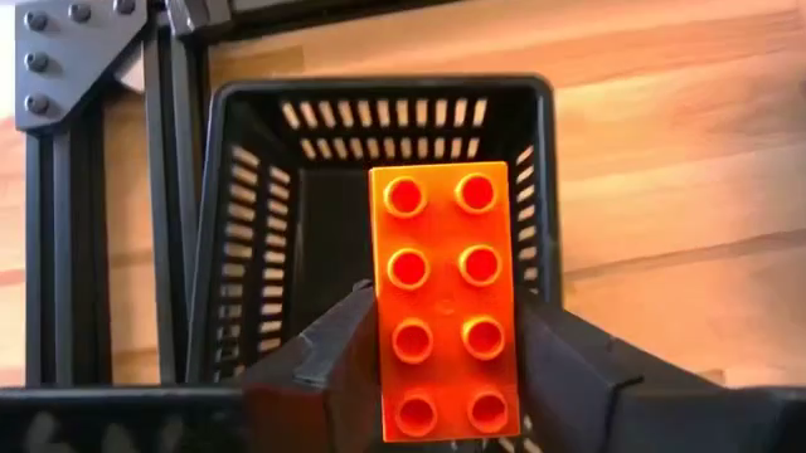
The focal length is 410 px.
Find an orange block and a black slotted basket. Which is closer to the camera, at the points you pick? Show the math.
Orange block: pixel (443, 296), depth ≈ 9.3 cm
Black slotted basket: pixel (252, 215), depth ≈ 15.3 cm
Compare the depths: 9.3 < 15.3
Closer to the camera: orange block
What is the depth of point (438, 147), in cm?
16.6
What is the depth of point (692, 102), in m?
0.185
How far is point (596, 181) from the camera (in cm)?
18.2
